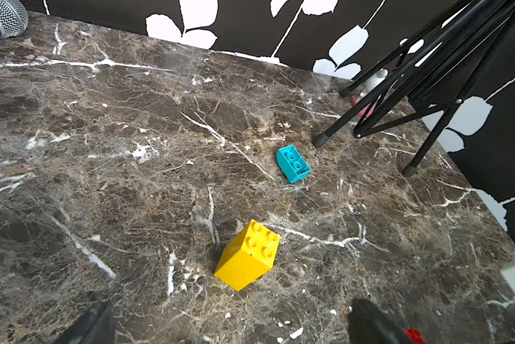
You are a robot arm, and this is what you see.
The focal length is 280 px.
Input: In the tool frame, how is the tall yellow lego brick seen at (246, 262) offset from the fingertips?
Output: Right: 1.8 cm; down: 10.6 cm; forward: 12.0 cm
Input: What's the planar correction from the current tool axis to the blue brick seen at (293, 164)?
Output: Right: 9.8 cm; down: 11.0 cm
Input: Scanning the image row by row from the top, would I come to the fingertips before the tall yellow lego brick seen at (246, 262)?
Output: No
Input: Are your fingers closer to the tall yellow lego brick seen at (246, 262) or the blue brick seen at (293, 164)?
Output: Nearer: the tall yellow lego brick
